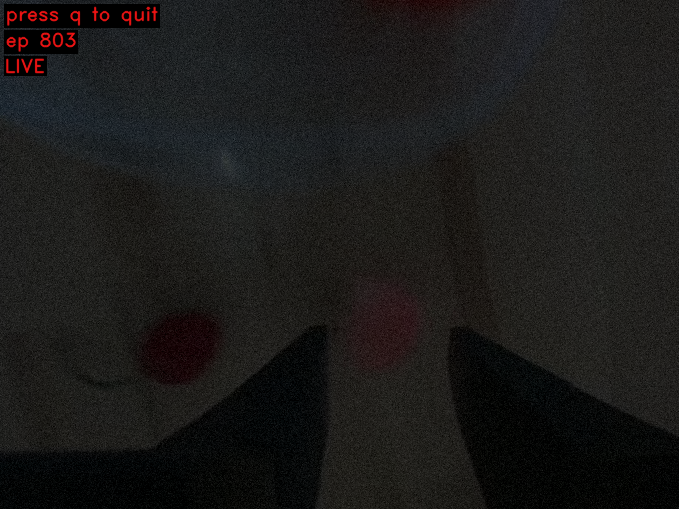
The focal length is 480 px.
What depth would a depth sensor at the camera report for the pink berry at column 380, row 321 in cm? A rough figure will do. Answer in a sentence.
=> The pink berry at column 380, row 321 lies at roughly 18 cm from the camera.
